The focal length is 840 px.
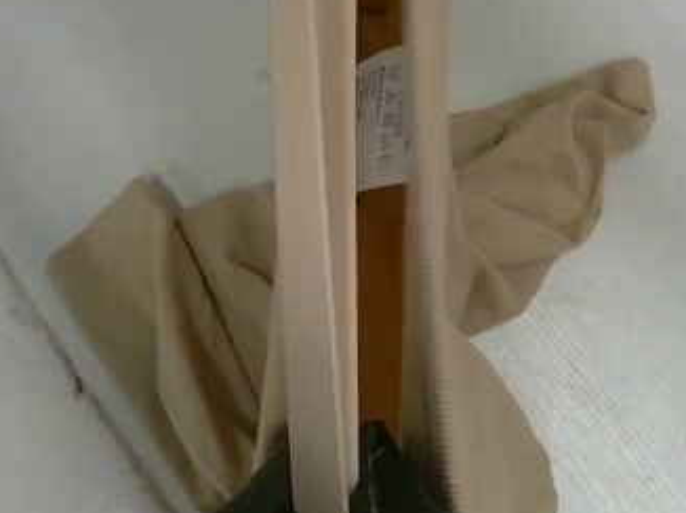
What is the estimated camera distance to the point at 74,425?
45.4 cm

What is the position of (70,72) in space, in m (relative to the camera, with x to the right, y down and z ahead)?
(-0.157, -0.106, 0.497)

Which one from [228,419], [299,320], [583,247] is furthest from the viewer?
[583,247]

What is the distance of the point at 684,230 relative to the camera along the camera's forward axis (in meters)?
0.477

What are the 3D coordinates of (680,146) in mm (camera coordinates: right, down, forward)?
(198, -64, 487)

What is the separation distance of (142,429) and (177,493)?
40 millimetres

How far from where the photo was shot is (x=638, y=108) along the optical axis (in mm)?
474

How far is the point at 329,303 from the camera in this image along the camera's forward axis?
11.0cm

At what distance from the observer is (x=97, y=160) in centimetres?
48.6

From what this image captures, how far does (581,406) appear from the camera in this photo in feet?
1.500

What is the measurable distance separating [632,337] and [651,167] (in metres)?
0.101

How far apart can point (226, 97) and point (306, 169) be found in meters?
0.393

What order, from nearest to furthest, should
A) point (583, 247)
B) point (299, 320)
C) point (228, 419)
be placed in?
point (299, 320), point (228, 419), point (583, 247)

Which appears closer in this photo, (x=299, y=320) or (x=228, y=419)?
(x=299, y=320)

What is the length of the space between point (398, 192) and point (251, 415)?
31.8 centimetres

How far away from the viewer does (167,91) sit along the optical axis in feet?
1.623

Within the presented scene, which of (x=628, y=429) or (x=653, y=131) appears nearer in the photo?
(x=628, y=429)

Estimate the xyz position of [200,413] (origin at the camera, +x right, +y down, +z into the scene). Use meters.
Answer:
(-0.075, 0.083, 0.435)

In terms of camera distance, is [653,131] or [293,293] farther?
[653,131]

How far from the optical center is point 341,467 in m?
0.105

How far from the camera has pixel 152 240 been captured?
18.05 inches

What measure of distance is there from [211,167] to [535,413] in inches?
9.08
